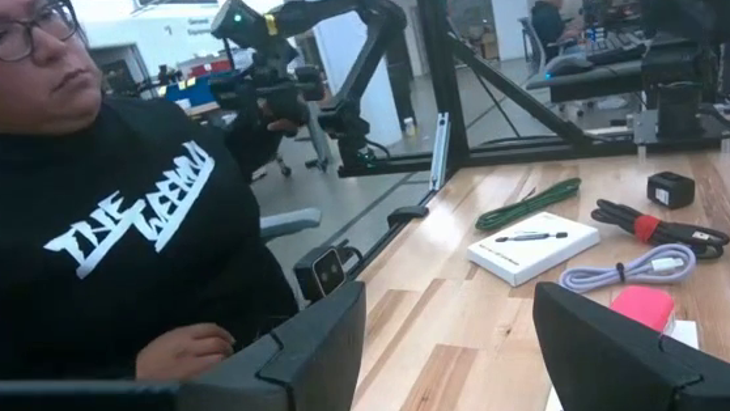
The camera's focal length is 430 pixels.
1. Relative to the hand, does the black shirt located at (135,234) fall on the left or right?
Left.
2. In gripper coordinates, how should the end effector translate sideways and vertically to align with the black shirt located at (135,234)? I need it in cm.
29.0 cm left and 10.5 cm down.
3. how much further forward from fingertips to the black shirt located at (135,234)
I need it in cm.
About 29.8 cm.
